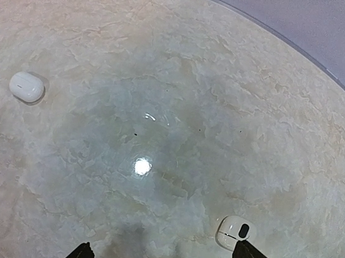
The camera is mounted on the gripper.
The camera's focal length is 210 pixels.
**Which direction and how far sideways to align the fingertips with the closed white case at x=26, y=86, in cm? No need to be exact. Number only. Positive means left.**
20

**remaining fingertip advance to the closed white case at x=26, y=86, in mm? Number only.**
209

